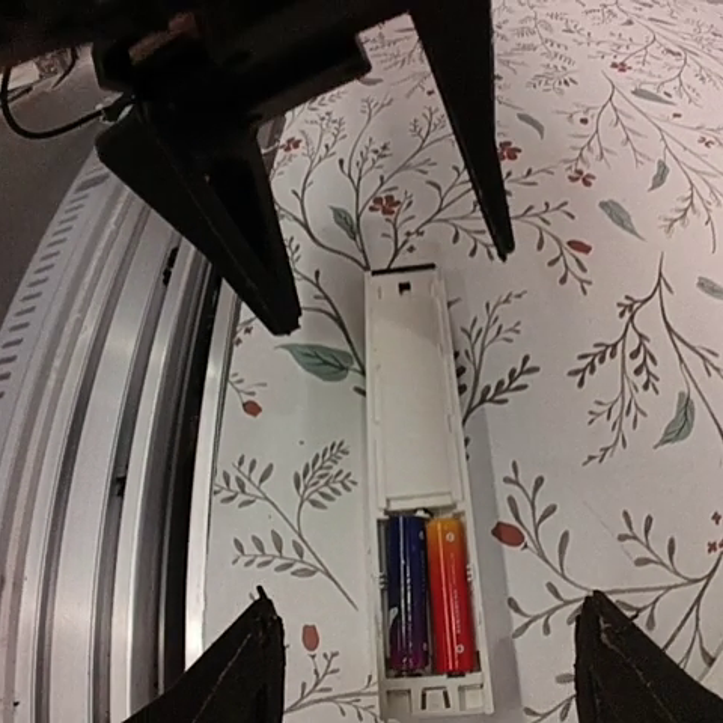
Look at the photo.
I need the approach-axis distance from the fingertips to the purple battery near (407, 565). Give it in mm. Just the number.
32

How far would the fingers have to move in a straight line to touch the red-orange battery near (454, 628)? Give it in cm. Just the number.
3

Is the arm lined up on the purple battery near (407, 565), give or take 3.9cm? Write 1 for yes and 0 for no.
1

